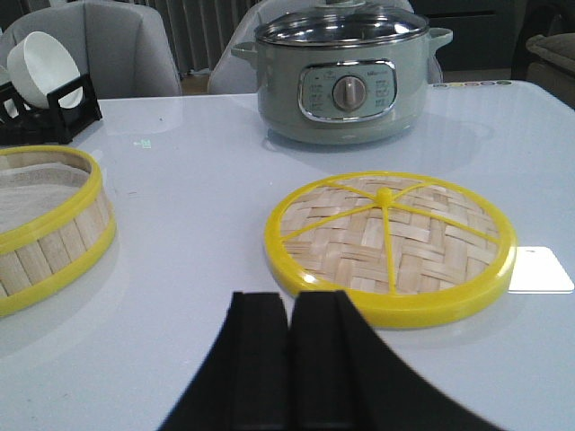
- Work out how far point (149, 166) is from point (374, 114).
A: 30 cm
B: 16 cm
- A
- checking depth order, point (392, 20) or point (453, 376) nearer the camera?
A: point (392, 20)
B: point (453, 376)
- B
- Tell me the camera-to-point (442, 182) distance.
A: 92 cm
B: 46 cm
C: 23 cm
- B
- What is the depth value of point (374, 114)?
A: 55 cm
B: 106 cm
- A
